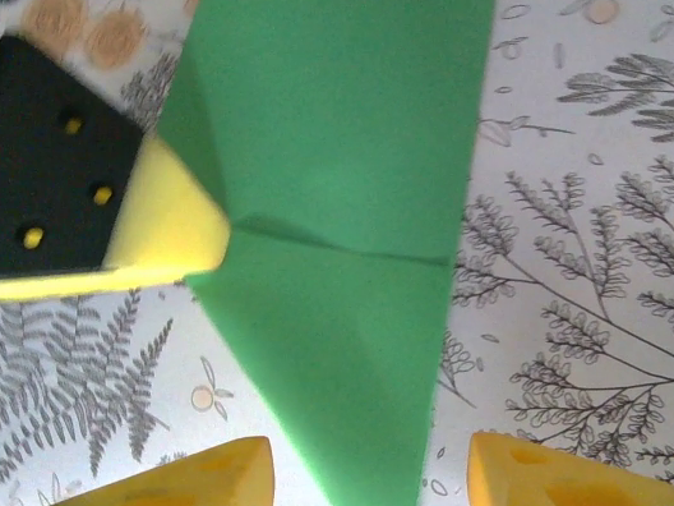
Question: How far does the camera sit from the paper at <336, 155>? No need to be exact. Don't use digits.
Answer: One hundred sixty-eight millimetres

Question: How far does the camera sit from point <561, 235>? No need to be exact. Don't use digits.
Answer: One hundred forty-one millimetres

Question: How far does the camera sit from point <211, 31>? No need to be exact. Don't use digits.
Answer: One hundred ninety-seven millimetres

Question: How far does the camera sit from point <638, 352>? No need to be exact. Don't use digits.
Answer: One hundred twenty-eight millimetres

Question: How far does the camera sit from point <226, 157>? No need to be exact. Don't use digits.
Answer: One hundred eighty millimetres

